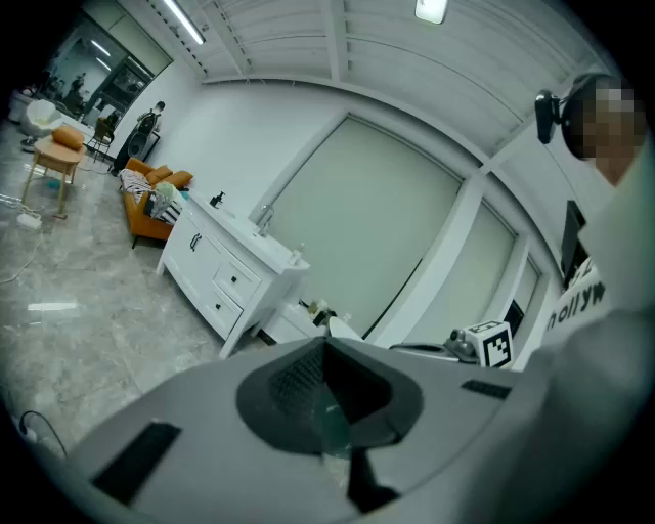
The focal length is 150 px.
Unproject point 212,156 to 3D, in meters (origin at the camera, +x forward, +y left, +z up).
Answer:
(1.509, 1.481, 1.382)

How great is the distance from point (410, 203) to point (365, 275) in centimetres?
87.9

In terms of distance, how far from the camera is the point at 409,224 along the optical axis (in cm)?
139.6

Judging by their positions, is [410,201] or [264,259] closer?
[264,259]

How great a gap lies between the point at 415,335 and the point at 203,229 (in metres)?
1.97

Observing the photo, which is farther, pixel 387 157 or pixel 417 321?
pixel 387 157

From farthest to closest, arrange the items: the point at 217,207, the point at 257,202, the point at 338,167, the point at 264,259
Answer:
the point at 338,167
the point at 257,202
the point at 217,207
the point at 264,259

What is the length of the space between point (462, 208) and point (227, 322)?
2143mm

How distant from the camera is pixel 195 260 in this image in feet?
2.90

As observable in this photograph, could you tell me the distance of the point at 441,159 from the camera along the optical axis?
128.9 cm

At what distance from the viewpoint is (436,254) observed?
1.17 meters

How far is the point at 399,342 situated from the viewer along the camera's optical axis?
115.8 centimetres

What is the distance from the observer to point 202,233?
887 mm

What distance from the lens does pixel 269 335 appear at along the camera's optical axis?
4.142 feet

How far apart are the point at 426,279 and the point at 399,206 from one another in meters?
0.76

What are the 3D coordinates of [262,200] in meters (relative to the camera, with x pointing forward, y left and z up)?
(1.406, 0.626, 0.610)

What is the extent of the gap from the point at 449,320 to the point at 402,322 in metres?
0.61

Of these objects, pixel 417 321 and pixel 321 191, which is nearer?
pixel 417 321

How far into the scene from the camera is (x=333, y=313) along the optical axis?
4.305 ft

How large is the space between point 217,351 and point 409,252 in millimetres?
1807

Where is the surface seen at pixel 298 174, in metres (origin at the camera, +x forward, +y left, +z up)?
(1.545, 0.300, 0.956)

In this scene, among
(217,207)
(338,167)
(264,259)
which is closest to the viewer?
(264,259)

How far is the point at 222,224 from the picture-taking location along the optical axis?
827 millimetres
